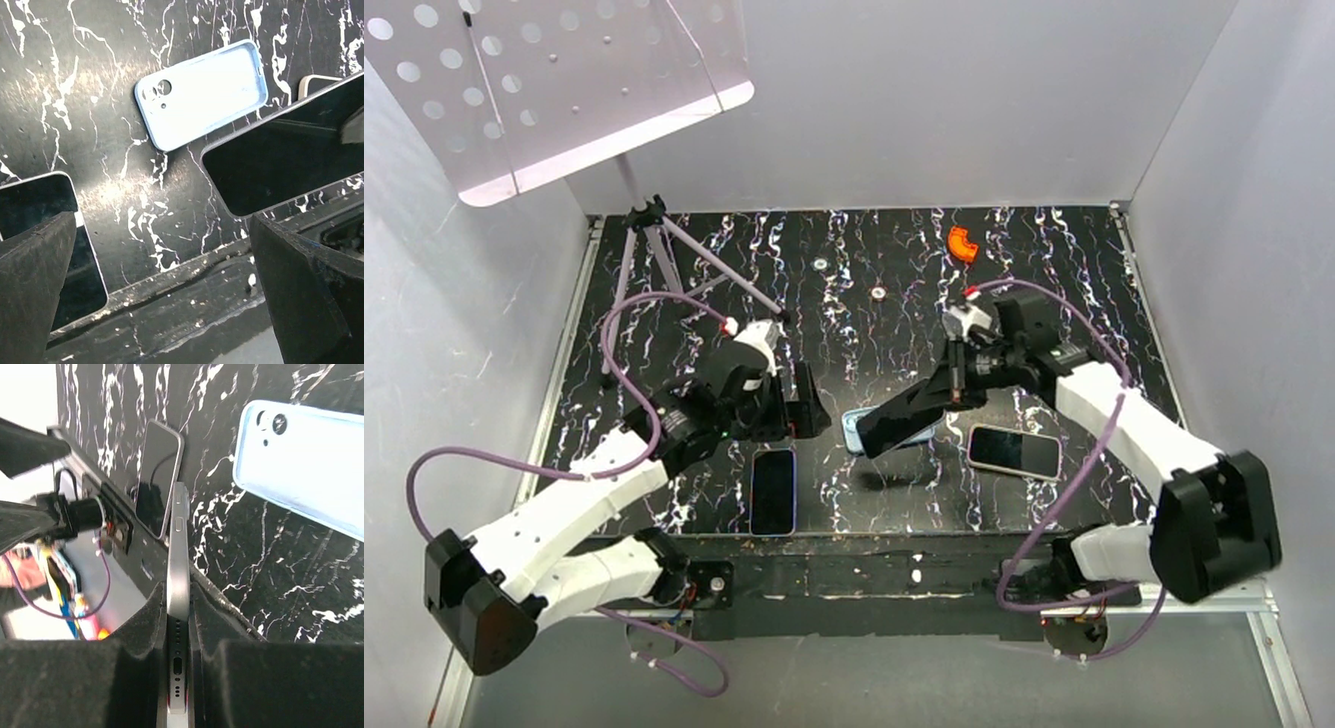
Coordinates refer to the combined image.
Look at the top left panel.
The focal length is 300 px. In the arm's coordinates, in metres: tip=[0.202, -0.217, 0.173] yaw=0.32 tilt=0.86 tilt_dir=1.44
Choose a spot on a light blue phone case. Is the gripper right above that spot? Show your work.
Light blue phone case: pixel (202, 92)
Spot straight below the gripper: (91, 185)
Error right in the image: about 0.119 m
Error up in the image: about 0.095 m
Image right, in the arm's axes = (cos(yaw), sin(yaw)) = (cos(0.32), sin(0.32)) = (0.949, 0.315)
Image up, in the arm's axes = (-sin(yaw), cos(yaw)) = (-0.315, 0.949)
Move = error right * image right + error up * image up = 0.119 * (0.949, 0.315) + 0.095 * (-0.315, 0.949) = (0.083, 0.128) m
Goal = tip + move = (0.202, -0.217) + (0.083, 0.128) = (0.285, -0.089) m
Distance to move = sqrt(0.083^2 + 0.128^2) = 0.153 m
Lined up (within 0.02 m)? 0.153 >= 0.02, so no
